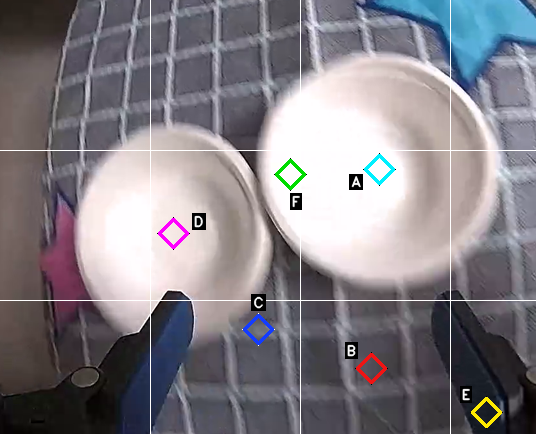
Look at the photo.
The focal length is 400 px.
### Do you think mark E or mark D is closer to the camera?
Mark E.

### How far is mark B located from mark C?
0.084 m.

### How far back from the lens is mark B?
0.250 m.

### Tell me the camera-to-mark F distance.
0.247 m.

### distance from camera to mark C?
0.273 m.

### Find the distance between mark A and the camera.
0.260 m.

